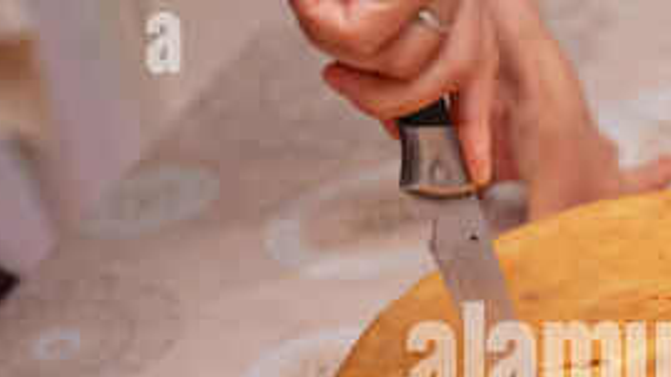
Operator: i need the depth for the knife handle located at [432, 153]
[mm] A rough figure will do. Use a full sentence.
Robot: Along the camera's viewing axis, the knife handle located at [432, 153] is 748 mm out.
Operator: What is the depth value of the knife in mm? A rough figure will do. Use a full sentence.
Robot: From the lens, the knife is about 754 mm away.
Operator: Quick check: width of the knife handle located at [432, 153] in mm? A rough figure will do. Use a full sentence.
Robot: The real-world width of the knife handle located at [432, 153] is close to 21 mm.
